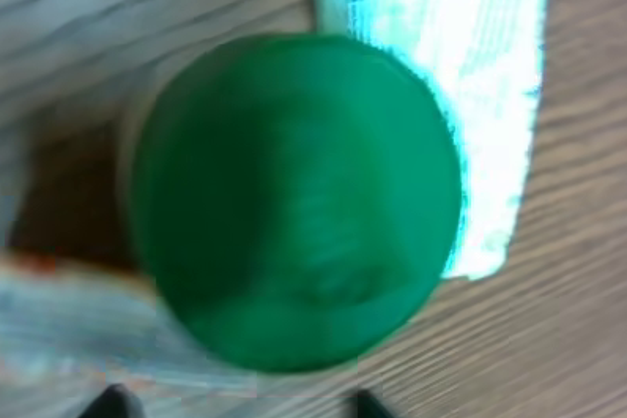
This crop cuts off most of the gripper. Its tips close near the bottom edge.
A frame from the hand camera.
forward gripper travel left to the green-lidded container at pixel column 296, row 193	13 mm
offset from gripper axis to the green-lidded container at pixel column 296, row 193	8 mm to the right; 39 mm up
